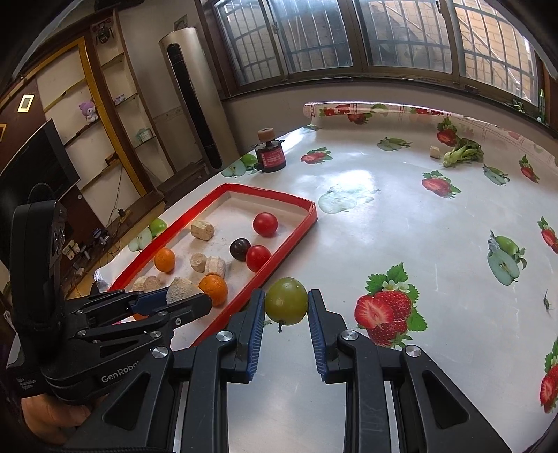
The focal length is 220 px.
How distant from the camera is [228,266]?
0.268 meters

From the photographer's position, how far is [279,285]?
119 mm

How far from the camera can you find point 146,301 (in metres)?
0.150

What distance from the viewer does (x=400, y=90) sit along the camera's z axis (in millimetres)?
873

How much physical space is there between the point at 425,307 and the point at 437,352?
4.9 centimetres

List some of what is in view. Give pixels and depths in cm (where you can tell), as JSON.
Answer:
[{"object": "green vegetable", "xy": [462, 153]}, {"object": "fruit-printed tablecloth", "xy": [384, 216], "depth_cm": 27.0}, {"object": "green round fruit", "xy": [286, 306], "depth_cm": 11.1}]

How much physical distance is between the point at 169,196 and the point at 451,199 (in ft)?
5.144

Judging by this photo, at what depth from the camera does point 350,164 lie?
1.283 ft

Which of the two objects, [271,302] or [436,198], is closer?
[271,302]

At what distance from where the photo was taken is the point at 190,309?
142 mm

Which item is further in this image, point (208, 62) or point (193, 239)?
point (208, 62)

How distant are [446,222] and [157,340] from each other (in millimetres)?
333

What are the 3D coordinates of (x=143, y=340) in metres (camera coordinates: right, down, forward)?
(-0.075, 0.053, 0.087)

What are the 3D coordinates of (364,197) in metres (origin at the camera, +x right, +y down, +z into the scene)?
(0.123, -0.066, 0.310)

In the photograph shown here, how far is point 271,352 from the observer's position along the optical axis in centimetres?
18.0

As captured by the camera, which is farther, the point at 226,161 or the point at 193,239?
the point at 226,161

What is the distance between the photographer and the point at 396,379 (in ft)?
0.198

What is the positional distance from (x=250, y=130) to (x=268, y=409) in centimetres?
213.5
